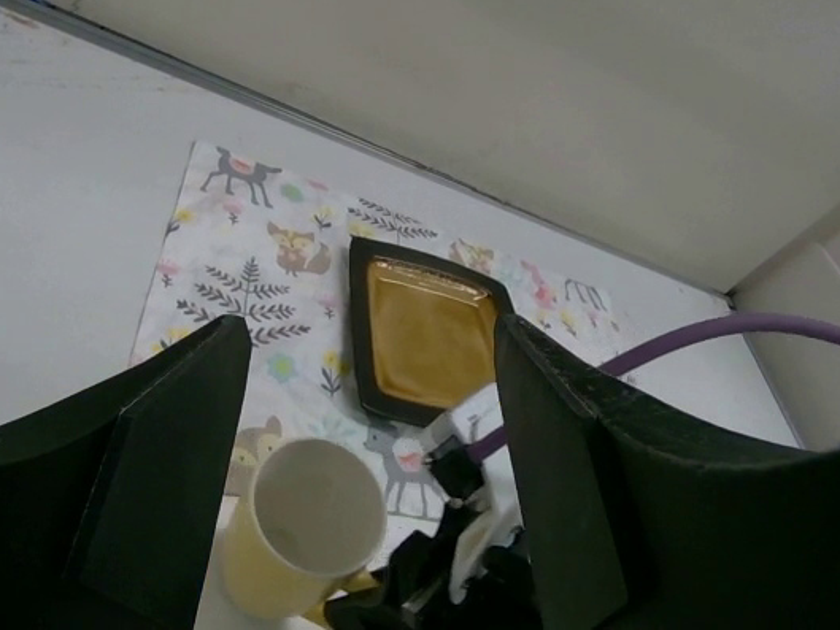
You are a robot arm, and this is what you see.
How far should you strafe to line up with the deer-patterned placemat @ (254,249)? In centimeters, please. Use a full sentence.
The left-right offset of the deer-patterned placemat with respect to the end effector is 12.0 centimetres to the left.
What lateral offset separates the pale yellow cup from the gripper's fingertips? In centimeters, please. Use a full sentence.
Compared with the fingertips, the pale yellow cup sits off to the side by 4.6 centimetres to the left.
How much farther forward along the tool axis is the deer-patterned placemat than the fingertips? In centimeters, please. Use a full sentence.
Along the tool axis, the deer-patterned placemat sits beyond the tool tip by 28.6 centimetres.
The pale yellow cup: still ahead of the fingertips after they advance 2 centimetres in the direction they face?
Yes.
